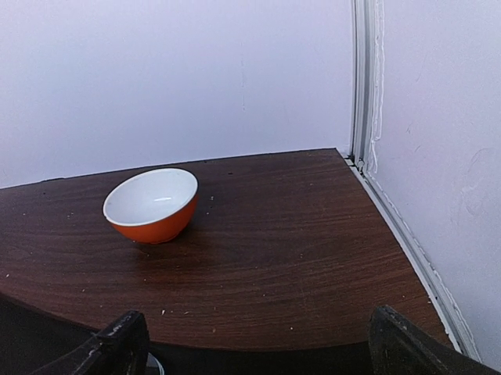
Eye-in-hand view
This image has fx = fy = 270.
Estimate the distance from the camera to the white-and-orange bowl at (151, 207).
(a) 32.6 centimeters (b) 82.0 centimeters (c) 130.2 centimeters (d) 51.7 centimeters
a
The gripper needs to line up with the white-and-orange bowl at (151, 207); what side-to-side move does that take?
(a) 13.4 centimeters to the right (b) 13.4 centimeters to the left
b
